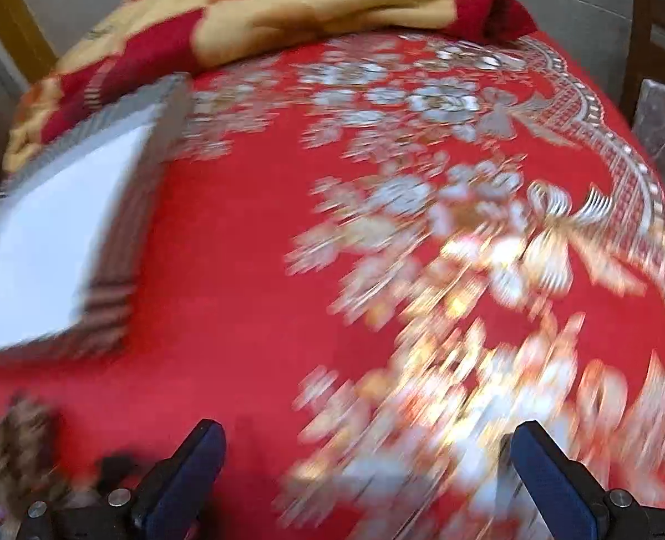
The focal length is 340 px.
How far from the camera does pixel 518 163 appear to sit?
0.168m

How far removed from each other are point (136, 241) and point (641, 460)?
10.79 inches

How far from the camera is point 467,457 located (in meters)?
0.102

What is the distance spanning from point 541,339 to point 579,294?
0.105ft

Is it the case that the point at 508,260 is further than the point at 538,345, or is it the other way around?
the point at 508,260

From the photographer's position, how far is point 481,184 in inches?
6.39

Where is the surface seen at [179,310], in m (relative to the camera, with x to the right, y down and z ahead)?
(-0.075, 0.017, 0.156)

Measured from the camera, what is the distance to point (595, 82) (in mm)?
213

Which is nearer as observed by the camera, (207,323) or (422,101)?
(207,323)

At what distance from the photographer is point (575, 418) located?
0.099 m

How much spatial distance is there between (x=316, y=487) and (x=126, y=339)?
0.402ft

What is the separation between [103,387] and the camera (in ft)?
0.469

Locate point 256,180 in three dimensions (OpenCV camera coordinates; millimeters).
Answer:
(-44, -53, 191)

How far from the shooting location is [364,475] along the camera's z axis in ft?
0.345

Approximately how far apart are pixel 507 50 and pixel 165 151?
0.304 metres

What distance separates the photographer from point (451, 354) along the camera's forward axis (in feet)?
0.401

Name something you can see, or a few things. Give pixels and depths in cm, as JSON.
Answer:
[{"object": "worktop", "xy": [260, 311], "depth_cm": 14.7}]

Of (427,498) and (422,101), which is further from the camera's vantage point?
(422,101)
